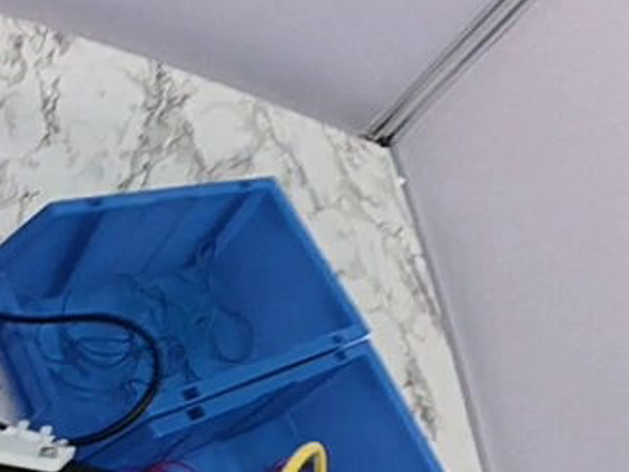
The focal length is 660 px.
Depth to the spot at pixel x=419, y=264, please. about 81.3 cm
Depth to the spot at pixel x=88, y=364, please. about 45.7 cm
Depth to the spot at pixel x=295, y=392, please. about 46.8 cm
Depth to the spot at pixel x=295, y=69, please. about 88.2 cm
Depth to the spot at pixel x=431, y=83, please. about 92.2 cm
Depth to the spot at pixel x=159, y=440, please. about 35.4 cm
